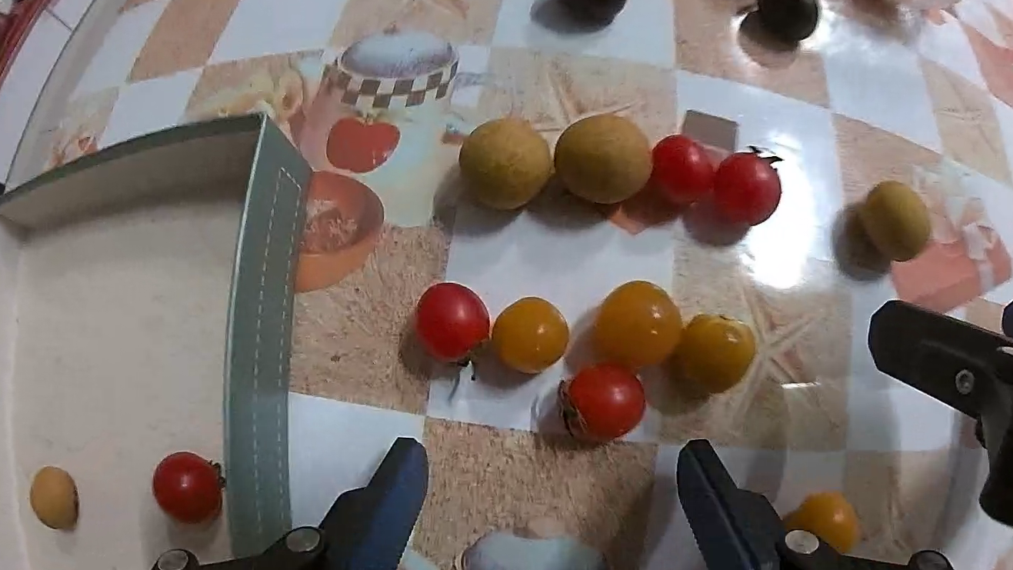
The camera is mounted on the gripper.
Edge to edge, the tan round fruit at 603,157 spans 26mm.
